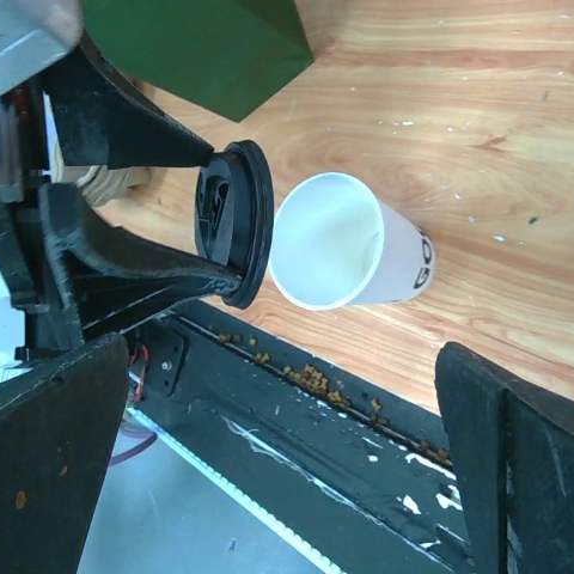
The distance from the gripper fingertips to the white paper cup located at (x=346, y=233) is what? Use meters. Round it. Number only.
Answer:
0.25
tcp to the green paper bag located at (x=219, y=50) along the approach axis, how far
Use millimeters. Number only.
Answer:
360
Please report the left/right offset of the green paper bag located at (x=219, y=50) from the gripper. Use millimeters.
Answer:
left: 67
